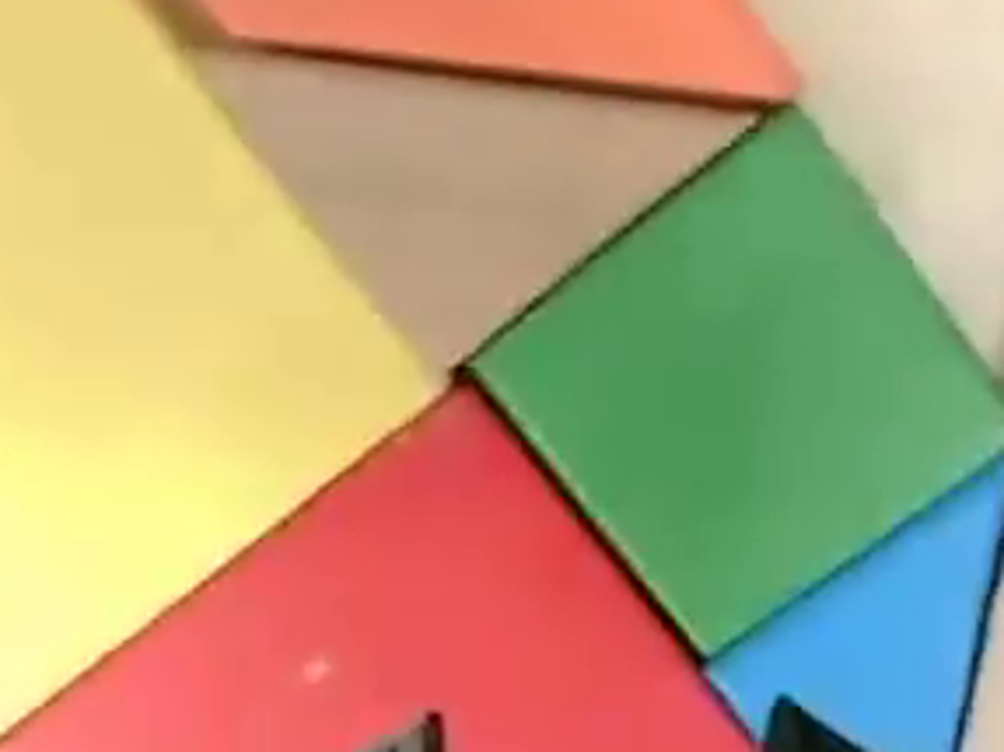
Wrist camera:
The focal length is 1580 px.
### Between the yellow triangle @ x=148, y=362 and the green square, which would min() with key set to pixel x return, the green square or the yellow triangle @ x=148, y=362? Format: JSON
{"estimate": "the yellow triangle"}

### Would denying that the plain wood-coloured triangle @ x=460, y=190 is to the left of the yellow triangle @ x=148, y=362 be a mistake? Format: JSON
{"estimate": "no"}

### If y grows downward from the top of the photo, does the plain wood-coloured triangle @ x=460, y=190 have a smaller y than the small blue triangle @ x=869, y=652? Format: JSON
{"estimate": "yes"}

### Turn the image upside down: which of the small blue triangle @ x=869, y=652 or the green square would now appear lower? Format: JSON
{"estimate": "the green square"}

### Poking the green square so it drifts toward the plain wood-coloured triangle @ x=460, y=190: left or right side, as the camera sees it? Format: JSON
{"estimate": "right"}

